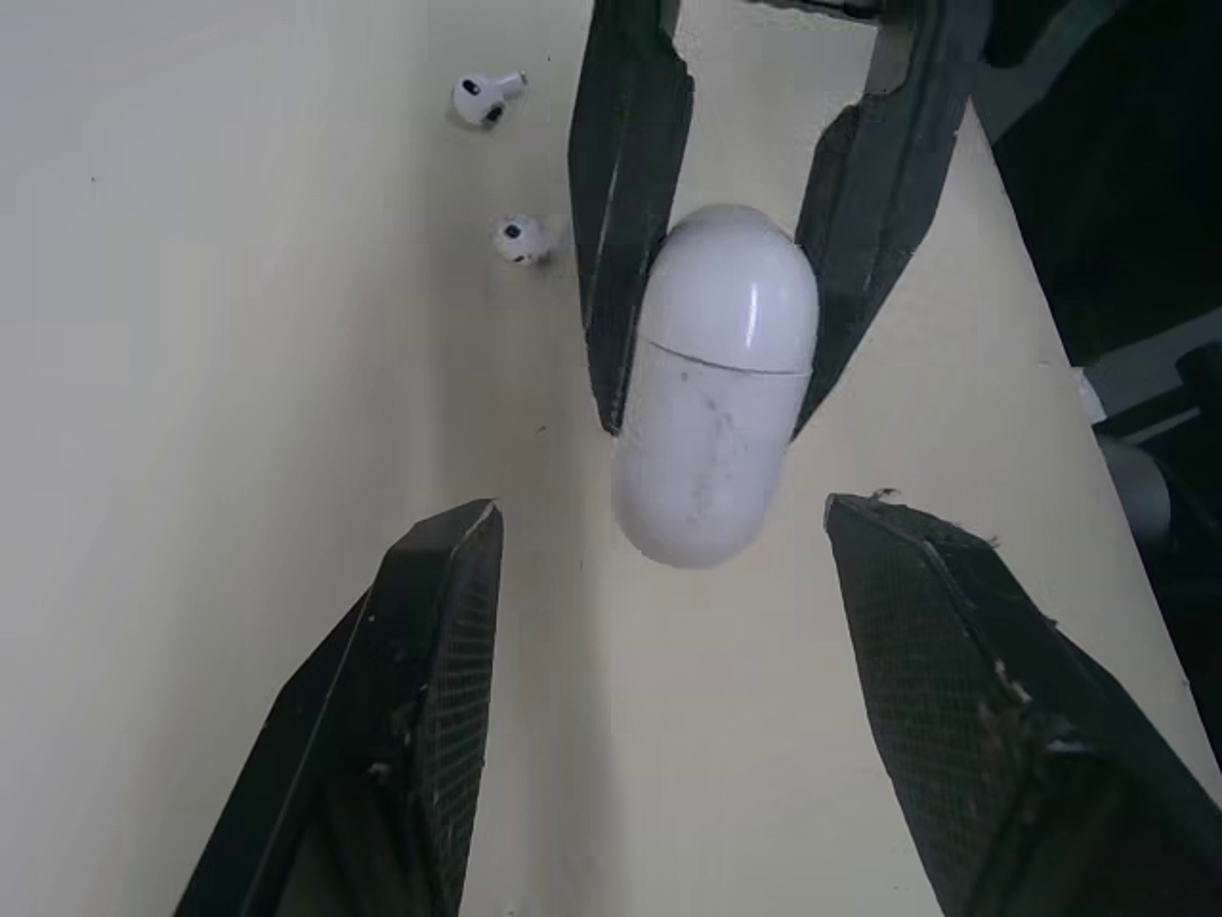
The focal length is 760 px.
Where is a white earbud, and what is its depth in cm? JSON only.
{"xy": [482, 96], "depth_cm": 25.4}
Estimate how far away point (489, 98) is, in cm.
25.4
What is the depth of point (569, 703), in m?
0.18
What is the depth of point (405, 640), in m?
0.07
